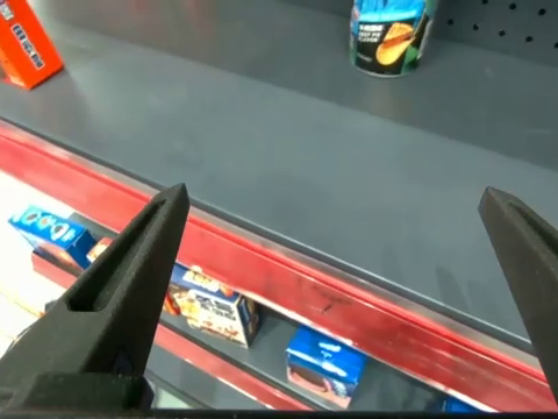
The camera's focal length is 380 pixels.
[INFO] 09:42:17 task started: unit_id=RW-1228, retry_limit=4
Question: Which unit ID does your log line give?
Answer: The log line gives the unit ID as RW-1228.

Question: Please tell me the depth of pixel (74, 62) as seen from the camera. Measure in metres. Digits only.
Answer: 0.389

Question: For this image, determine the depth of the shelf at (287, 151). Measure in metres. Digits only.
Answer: 0.309

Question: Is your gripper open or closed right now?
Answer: My gripper is open.

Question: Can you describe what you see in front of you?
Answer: I'm looking down at dark grey store-style shelves with red front edges. The upper shelf is mostly empty, with an orange box near one corner and a can-like container at the back. Several boxes, some of them blue, sit on the lower shelf, and my two dark gripper fingers frame the view.

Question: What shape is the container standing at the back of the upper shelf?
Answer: It is cylindrical.

